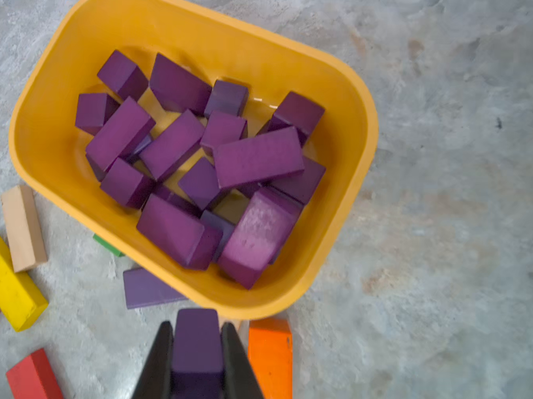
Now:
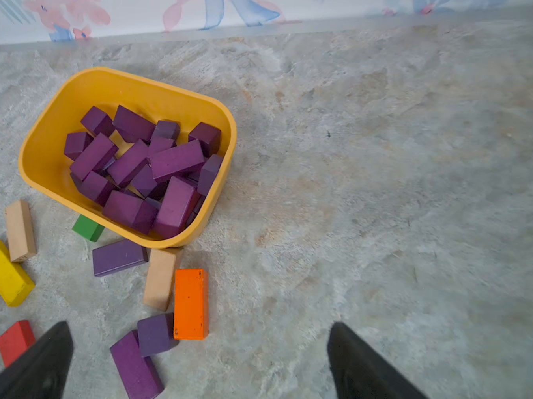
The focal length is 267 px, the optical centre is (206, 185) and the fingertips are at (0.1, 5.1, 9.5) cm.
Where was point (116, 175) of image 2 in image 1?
[153, 164]
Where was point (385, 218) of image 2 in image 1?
out of view
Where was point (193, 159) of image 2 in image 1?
[286, 162]
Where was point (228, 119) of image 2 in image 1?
[360, 97]
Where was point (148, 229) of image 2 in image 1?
[208, 262]
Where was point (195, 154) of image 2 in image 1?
[289, 153]
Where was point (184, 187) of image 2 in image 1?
[272, 209]
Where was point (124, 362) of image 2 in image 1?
out of view
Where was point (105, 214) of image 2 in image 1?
[142, 232]
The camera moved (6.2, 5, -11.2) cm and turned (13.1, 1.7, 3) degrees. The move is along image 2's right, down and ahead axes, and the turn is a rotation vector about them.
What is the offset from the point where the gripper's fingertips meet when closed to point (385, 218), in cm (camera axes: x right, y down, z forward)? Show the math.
In image 1: out of view, so can't triangulate
Depth ≈ 27.9 cm
Right of the camera ≈ 18.9 cm
Down from the camera ≈ 3.3 cm
Offset = (right, down, depth) - fingertips = (18.9, 3.3, 27.9) - (0.1, 5.1, 9.5) = (18.8, -1.8, 18.4) cm
Would the fingertips close on that exact spot? no
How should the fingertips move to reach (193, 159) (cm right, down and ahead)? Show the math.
In image 1: (286, 162)
Lens distortion: small
Without the rotation = (286, 162) rotated by (-13.1, -1.7, -3) degrees = (278, 219)
Shift in x = 278 - 193 = 85 px
Pixels from centre = 278 - 206 = 72 px
Depth = (focal length × move right - pixels from centre × move ahead) / shift = (267 × 6.2 - 72 × (-11.2)) / 85 = (1655.4 - (-806.4)) / 85 = 2461.8 / 85 = 29.0 cm
Right of the camera ≈ -1.4 cm
Down from the camera ≈ -2.6 cm
Offset = (right, down, depth) - fingertips = (-1.4, -2.6, 29.0) - (0.1, 5.1, 9.5) = (-1.5, -7.7, 19.5) cm
Would the fingertips close on that exact spot? no
